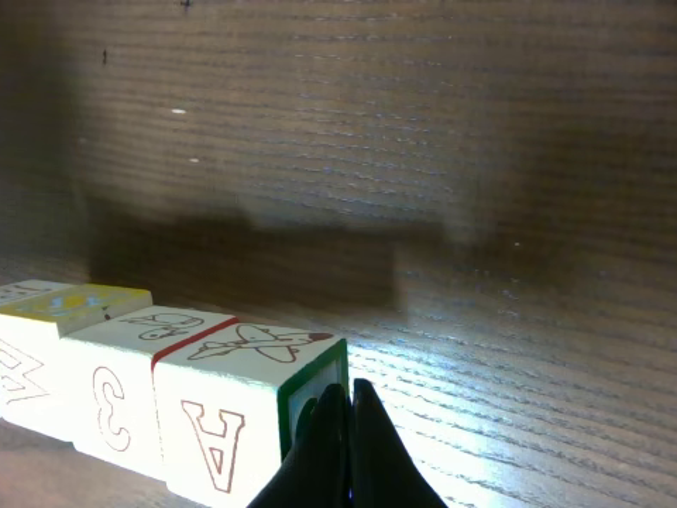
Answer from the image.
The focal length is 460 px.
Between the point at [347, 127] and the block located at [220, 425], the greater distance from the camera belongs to the point at [347, 127].
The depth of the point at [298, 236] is 0.15 m.
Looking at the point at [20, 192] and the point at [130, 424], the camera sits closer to the point at [130, 424].
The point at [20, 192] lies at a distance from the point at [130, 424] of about 0.13 m.
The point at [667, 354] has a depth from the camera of 0.12 m.
